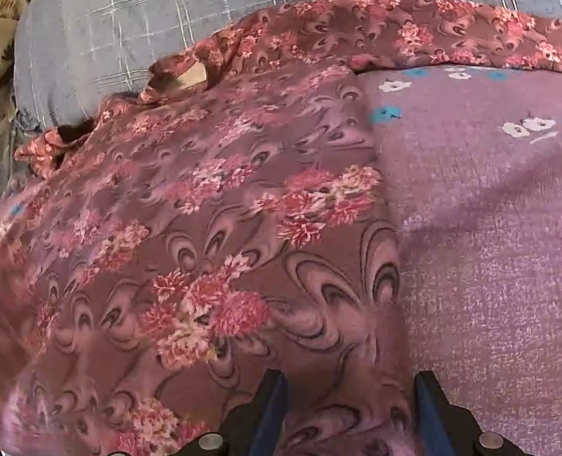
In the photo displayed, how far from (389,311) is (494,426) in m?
0.061

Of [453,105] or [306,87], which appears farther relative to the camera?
[306,87]

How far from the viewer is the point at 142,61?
47.0cm

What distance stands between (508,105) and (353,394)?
230mm

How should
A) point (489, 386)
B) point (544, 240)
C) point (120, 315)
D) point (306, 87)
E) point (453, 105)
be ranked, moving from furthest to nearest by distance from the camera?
point (306, 87) > point (453, 105) > point (120, 315) > point (544, 240) > point (489, 386)

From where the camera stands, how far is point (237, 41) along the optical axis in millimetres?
414

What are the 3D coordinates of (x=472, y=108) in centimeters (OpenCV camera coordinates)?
(13.3, -9.5, 20.3)

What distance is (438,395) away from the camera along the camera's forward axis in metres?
0.083

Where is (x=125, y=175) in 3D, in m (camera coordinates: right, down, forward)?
(-0.147, -0.054, 0.287)

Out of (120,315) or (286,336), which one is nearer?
(286,336)

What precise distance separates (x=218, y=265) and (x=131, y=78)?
0.491m

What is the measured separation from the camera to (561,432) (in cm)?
7.0

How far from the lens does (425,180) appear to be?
16.4 cm

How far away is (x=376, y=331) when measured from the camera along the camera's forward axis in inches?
4.47

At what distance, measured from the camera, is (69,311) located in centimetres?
18.6

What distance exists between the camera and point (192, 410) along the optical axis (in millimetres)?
118

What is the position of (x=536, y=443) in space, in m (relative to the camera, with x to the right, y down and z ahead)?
(0.089, 0.074, 0.072)

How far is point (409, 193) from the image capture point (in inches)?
6.31

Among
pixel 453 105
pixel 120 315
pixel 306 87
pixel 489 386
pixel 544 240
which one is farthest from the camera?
pixel 306 87

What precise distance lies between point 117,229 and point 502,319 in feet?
0.800

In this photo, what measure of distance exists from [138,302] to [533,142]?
9.91 inches

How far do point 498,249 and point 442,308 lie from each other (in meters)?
0.041

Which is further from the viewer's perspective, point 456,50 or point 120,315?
point 456,50
